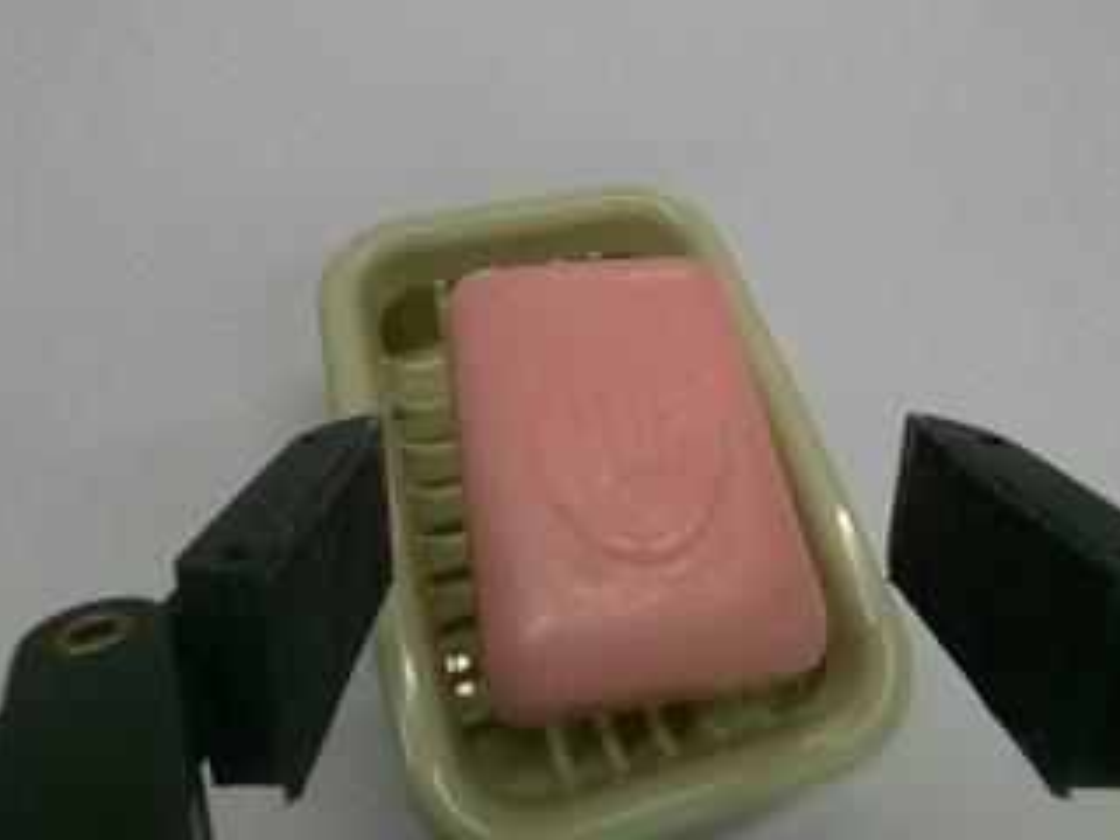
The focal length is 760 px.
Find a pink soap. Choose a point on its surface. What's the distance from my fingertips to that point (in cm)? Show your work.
Where the fingertips would meet: pixel (625, 470), depth ≈ 11.4 cm
Pink soap: pixel (624, 481), depth ≈ 11.9 cm
Ahead = object depth - fingertip depth = 11.9 - 11.4 = 0.5 cm
Right of the fingertips ≈ 0.0 cm
Down from the fingertips ≈ 0.2 cm
Straight-line distance = √(ahead² + right² + down²) = √(0.5² + 0.0² + 0.2²) = 0.5 cm
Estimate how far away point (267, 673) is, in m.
0.067
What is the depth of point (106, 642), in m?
0.063
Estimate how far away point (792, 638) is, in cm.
11.4
